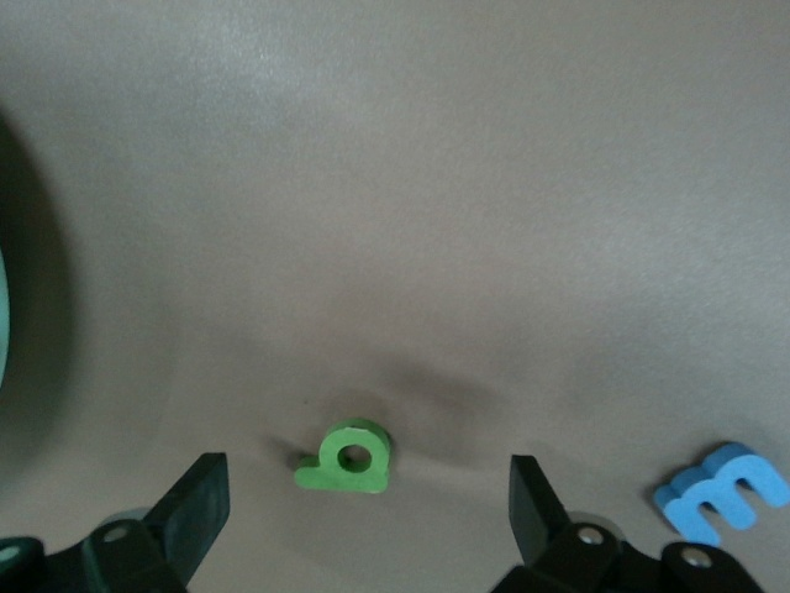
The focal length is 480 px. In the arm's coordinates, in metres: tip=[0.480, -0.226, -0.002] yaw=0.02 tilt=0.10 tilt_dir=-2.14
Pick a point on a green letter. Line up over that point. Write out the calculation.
Green letter: pixel (347, 460)
Where the gripper would land: (369, 481)
Offset right in the image ≈ -0.009 m
Offset up in the image ≈ 0.005 m
Image right, in the arm's axes = (cos(yaw), sin(yaw)) = (cos(0.02), sin(0.02)) = (1.000, 0.020)
Image up, in the arm's axes = (-sin(yaw), cos(yaw)) = (-0.020, 1.000)
Move = offset right × image right + offset up × image up = -0.009 × (1.000, 0.020) + 0.005 × (-0.020, 1.000) = (-0.009, 0.005) m
Target = tip + move = (0.480, -0.226) + (-0.009, 0.005) = (0.471, -0.221) m
Distance to move = √((-0.009)² + 0.005²) = 0.010 m
Lined up already (within 0.02 m)? 0.010 < 0.02, so yes
